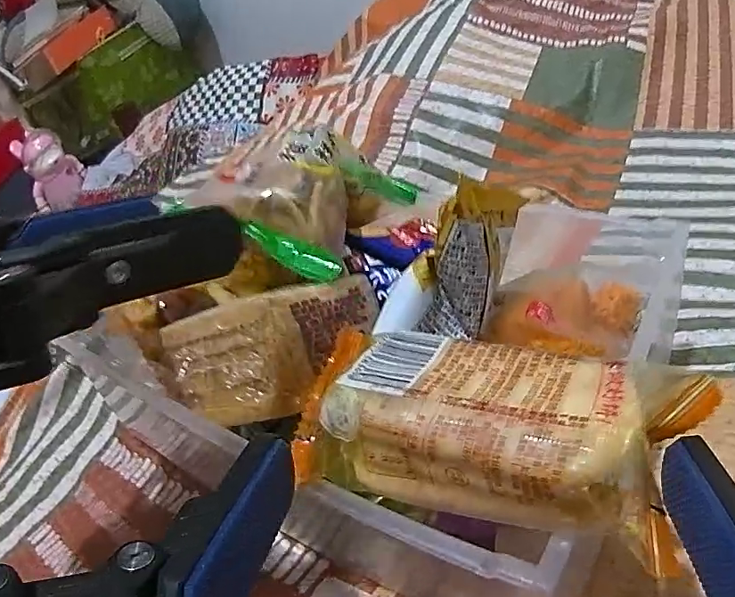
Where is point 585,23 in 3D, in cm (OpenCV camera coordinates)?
(22.3, -30.0, 50.7)

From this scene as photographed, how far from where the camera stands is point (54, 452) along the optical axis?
12.06 inches

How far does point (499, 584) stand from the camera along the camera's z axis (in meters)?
0.107

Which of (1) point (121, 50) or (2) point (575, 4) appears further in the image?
(1) point (121, 50)

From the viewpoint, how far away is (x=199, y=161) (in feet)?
3.176

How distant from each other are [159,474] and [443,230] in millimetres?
202

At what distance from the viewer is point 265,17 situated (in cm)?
153.7

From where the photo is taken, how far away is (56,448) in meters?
0.308

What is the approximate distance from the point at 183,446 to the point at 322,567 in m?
0.071

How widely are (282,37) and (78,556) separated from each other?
1635 millimetres

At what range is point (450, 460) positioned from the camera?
0.116 metres

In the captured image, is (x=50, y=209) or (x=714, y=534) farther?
(x=50, y=209)

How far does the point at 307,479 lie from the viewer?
0.138 m

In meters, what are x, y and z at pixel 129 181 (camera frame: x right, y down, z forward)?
(-0.462, -0.218, 0.969)

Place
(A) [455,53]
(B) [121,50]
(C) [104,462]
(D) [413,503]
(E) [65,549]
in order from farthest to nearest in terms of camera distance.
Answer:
1. (B) [121,50]
2. (A) [455,53]
3. (C) [104,462]
4. (E) [65,549]
5. (D) [413,503]

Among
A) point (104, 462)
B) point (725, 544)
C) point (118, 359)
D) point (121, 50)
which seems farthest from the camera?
point (121, 50)

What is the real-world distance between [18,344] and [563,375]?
111 millimetres

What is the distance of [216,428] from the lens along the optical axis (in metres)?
0.165

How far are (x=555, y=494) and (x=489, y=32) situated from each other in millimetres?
522

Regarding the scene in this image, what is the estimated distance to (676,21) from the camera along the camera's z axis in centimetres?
46.3

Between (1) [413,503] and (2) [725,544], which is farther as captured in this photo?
(1) [413,503]

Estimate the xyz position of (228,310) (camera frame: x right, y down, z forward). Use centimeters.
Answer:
(-4.4, 0.4, 17.1)

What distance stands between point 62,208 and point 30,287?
1089mm
